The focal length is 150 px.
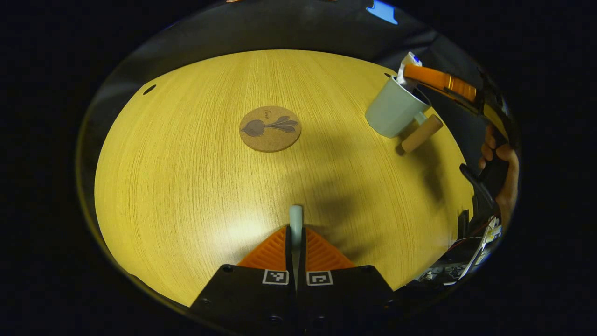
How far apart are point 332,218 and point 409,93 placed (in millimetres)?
204

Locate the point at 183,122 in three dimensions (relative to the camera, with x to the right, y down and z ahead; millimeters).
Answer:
(-187, -91, 175)

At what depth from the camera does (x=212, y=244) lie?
0.12 meters

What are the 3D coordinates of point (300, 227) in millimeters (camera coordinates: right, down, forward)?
(1, 63, 139)

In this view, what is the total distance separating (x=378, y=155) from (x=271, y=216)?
0.18 meters

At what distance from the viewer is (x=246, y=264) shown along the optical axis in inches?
3.12

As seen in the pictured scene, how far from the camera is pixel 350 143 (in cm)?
20.0

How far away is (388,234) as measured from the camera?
155 millimetres

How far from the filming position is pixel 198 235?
123mm

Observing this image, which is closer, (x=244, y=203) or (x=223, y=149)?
(x=244, y=203)

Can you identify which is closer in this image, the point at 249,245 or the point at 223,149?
the point at 249,245

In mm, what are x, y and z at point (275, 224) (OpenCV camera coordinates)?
(-24, 61, 143)

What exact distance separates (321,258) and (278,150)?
13.6 cm

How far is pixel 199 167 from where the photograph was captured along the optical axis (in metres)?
0.15

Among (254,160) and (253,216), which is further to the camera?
(254,160)

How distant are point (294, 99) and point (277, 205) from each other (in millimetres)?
189

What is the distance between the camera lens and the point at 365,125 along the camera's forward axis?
0.743ft

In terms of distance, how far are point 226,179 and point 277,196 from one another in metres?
0.06

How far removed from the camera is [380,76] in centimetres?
37.8

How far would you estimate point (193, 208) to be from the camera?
0.438 ft

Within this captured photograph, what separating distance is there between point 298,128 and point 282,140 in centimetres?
3.1
